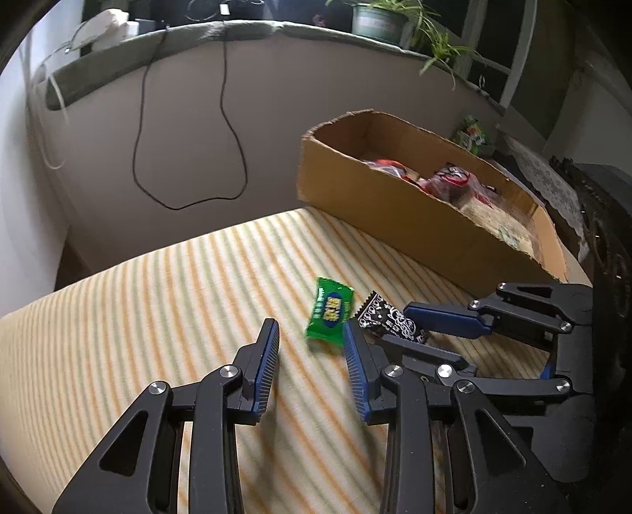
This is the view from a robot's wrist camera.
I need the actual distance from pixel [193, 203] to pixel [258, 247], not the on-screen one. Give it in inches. The distance is about 14.2 in.
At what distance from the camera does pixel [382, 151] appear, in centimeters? I'd say 29.6 cm.
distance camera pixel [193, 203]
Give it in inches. Pixel [193, 203] sits about 17.7 in away.
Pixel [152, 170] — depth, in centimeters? 35.4 cm or so.
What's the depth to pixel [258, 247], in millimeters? It's 175 mm away.
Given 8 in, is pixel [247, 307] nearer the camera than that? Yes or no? Yes
